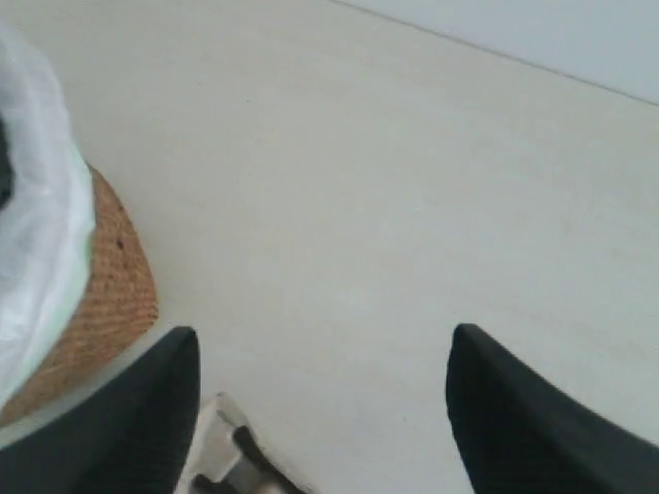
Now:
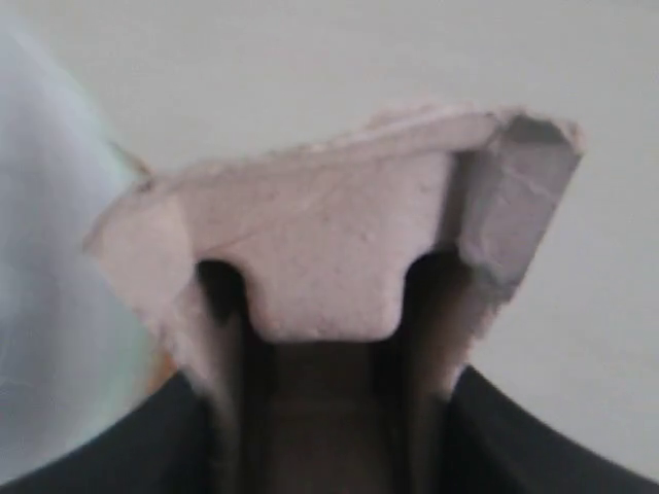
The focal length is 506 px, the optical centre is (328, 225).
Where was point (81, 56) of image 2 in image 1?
out of view
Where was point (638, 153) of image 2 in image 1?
[422, 119]
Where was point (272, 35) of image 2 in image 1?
out of view
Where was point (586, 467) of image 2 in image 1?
on the gripper
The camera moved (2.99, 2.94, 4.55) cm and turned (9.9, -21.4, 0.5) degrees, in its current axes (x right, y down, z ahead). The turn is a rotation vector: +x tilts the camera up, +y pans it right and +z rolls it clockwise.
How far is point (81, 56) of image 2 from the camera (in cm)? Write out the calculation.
Match in image 1: out of view, so can't triangulate
Estimated depth ≈ 34.9 cm
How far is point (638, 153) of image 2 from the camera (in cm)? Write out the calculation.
Match in image 1: (422, 119)
Lens distortion: small
With the camera's turn undone = (422, 119) rotated by (-9.9, 21.4, -0.5) degrees = (638, 198)
Disparity in y = 198 − 153 = 45 px
Pixels from centre = 198 − 225 = -27 px
Depth = (focal length × move down − pixels from centre × move ahead) ÷ disparity = (506 × 2.94 − (-27) × 4.55) ÷ 45 = (1487.64 − (-122.85)) ÷ 45 = 1610.49 ÷ 45 = 35.8 cm
